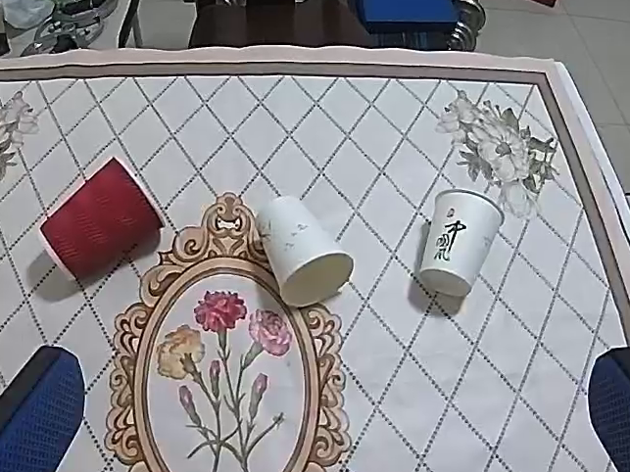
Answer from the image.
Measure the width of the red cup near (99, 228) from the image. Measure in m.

0.07 m

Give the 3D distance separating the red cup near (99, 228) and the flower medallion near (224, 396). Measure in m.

0.19 m

